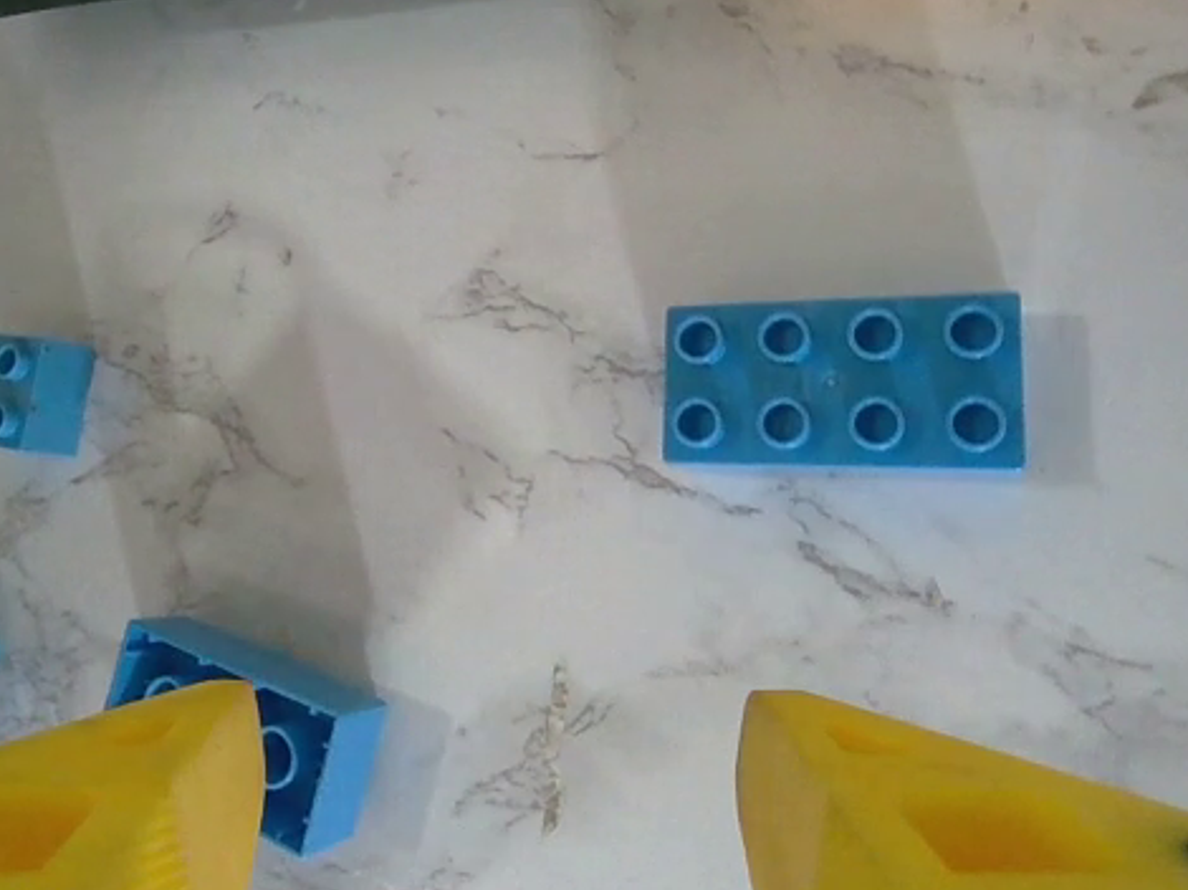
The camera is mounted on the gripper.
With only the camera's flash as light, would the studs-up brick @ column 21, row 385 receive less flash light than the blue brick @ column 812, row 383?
Yes.
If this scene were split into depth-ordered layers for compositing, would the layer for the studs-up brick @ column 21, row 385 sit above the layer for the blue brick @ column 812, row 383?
No.
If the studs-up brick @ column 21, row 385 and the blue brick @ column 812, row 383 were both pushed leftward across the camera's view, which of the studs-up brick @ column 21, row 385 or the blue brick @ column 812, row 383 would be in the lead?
The studs-up brick.
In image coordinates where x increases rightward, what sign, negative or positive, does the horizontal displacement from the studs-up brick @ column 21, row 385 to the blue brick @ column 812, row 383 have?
Positive.
